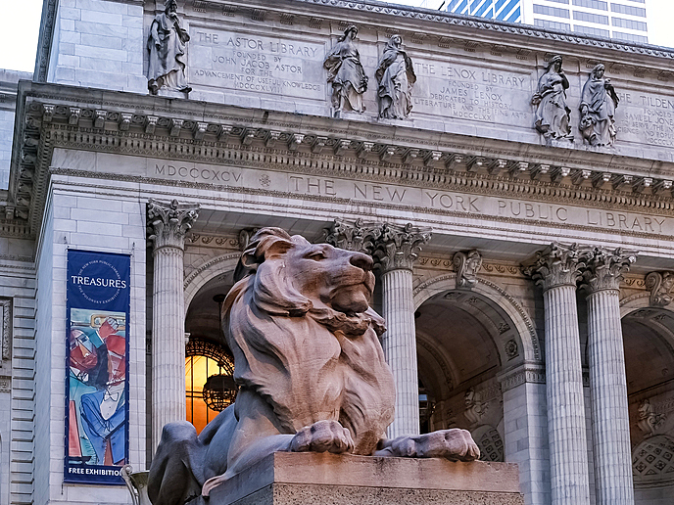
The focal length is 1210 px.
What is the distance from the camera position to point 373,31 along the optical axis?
35044 mm

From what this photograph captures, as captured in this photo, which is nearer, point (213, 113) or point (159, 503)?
point (159, 503)

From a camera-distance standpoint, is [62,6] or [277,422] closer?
[277,422]

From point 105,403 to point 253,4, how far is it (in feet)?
39.3

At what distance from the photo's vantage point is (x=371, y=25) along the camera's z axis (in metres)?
34.9

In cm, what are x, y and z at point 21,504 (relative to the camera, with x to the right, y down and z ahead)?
(-852, 680, 3275)

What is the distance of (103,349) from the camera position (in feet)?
97.4

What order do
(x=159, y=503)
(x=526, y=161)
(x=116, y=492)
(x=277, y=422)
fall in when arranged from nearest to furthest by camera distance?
(x=277, y=422)
(x=159, y=503)
(x=116, y=492)
(x=526, y=161)

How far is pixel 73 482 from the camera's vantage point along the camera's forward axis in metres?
28.4

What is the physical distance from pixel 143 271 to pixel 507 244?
34.2 feet

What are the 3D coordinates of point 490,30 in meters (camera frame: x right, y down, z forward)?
(4.57, -6.61, 36.09)

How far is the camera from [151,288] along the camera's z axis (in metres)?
31.8

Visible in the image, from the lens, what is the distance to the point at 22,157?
1254 inches

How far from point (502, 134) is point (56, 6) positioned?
13.0m

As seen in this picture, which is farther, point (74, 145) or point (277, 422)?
point (74, 145)

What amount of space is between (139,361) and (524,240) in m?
11.5

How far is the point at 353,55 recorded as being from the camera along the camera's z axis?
111ft

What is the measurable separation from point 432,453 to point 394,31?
92.6 ft

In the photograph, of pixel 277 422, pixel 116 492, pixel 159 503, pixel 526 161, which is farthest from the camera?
pixel 526 161

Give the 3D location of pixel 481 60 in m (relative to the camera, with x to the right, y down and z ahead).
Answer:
(4.31, -5.74, 36.11)

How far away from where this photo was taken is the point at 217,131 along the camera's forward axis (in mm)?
31408

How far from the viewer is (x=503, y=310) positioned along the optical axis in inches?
1406

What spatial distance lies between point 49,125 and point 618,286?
54.3 ft
